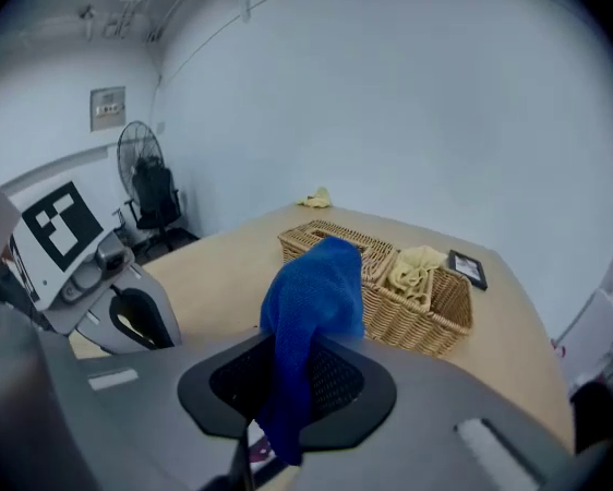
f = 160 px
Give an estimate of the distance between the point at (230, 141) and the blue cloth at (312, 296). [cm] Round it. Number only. 130
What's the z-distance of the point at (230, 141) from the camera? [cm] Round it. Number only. 99
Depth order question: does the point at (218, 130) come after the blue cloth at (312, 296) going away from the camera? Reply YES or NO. YES
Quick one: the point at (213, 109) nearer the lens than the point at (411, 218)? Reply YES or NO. NO
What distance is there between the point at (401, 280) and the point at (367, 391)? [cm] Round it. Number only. 21
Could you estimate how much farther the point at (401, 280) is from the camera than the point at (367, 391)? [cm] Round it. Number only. 18
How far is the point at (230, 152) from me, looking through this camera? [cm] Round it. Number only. 103
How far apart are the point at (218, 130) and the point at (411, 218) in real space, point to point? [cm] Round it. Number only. 139
